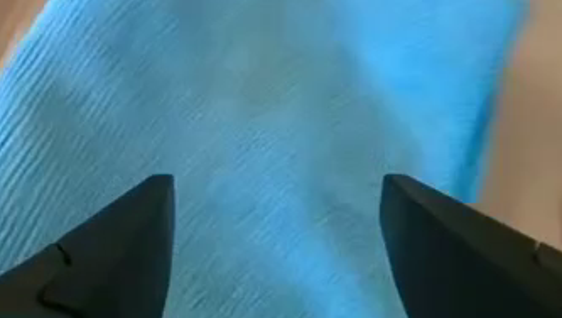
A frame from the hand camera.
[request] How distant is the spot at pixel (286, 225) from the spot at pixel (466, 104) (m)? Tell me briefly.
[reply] Estimated: 0.092 metres.
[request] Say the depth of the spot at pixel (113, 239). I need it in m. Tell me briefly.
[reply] About 0.075 metres.
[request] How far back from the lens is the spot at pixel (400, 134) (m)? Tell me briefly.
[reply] Close to 0.201 metres.
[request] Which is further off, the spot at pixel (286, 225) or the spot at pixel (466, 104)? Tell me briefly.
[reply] Probably the spot at pixel (466, 104).
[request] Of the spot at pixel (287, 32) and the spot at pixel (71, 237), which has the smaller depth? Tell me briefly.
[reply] The spot at pixel (71, 237).
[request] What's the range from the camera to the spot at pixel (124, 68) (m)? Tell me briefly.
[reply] About 0.168 metres from the camera.
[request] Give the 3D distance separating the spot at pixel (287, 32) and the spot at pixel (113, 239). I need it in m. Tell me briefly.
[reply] I get 0.138 metres.
